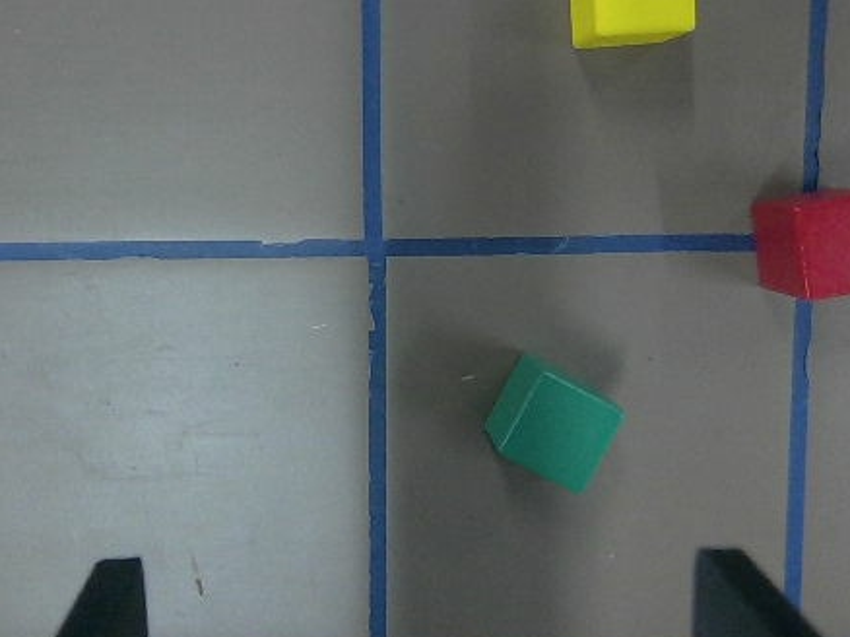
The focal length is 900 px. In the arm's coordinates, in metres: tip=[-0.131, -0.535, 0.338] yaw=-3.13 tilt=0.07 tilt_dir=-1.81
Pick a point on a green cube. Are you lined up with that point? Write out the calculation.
Green cube: pixel (552, 426)
Where the gripper would land: (360, 324)
Error right in the picture ≈ 0.095 m
Error up in the picture ≈ -0.048 m
Picture right, in the arm's axes = (cos(yaw), sin(yaw)) = (cos(-3.13), sin(-3.13)) = (-1.000, -0.012)
Picture up, in the arm's axes = (-sin(yaw), cos(yaw)) = (0.012, -1.000)
Move = error right × picture right + error up × picture up = 0.095 × (-1.000, -0.012) + (-0.048) × (0.012, -1.000) = (-0.096, 0.047) m
Target = tip + move = (-0.131, -0.535) + (-0.096, 0.047) = (-0.227, -0.488) m
Distance to move = √((-0.096)² + 0.047²) = 0.107 m
Lined up (within 0.02 m)? 0.107 ≥ 0.02, so no
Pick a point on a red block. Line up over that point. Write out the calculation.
Red block: pixel (827, 241)
Where the gripper would land: (360, 324)
Error right in the picture ≈ 0.234 m
Error up in the picture ≈ 0.043 m
Picture right, in the arm's axes = (cos(yaw), sin(yaw)) = (cos(-3.13), sin(-3.13)) = (-1.000, -0.012)
Picture up, in the arm's axes = (-sin(yaw), cos(yaw)) = (0.012, -1.000)
Move = error right × picture right + error up × picture up = 0.234 × (-1.000, -0.012) + 0.043 × (0.012, -1.000) = (-0.233, -0.046) m
Target = tip + move = (-0.131, -0.535) + (-0.233, -0.046) = (-0.364, -0.581) m
Distance to move = √((-0.233)² + (-0.046)²) = 0.237 m
Lined up before moving (within 0.02 m)? 0.237 ≥ 0.02, so no
